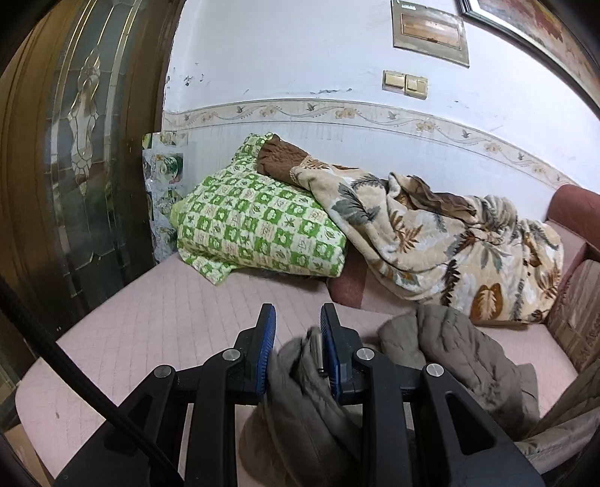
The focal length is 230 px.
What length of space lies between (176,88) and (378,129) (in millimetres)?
938

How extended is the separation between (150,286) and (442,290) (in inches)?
31.05

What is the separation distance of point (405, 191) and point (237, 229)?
516 mm

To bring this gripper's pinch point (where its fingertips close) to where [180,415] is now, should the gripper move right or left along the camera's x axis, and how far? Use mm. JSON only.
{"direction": "left", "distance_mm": 40}

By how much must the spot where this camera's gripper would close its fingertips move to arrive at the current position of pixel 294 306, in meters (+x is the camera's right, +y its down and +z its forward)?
(-0.009, 0.101, 0.418)

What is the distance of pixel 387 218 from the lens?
0.556 m

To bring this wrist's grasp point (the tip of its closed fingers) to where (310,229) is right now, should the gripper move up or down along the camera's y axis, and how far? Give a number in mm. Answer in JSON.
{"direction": "up", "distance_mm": 81}

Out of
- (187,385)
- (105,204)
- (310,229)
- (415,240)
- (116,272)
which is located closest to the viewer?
(187,385)

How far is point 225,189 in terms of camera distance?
617mm

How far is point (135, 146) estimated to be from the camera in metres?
0.726

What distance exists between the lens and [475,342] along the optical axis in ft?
0.995

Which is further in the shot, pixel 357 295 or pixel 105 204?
pixel 105 204

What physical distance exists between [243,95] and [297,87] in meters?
0.227

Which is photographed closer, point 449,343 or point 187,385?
point 187,385

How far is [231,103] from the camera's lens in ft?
2.611

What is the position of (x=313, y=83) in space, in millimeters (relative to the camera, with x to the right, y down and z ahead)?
(55, -627, 699)

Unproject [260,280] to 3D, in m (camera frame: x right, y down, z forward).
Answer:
(-0.104, 0.082, 0.622)

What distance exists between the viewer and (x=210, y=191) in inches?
24.85

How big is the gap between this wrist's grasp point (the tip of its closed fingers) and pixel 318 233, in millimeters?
389

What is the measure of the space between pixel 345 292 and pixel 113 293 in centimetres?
95.1

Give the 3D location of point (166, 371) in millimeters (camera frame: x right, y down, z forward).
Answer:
(-46, 43, 63)

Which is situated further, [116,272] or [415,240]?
[116,272]

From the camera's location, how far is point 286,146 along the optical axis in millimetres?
684

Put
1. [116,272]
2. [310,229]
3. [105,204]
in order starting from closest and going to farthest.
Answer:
1. [310,229]
2. [105,204]
3. [116,272]

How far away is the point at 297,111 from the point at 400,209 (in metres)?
0.525

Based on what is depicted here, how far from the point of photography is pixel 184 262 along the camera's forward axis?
658 millimetres

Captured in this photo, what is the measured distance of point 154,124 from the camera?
2.528 ft
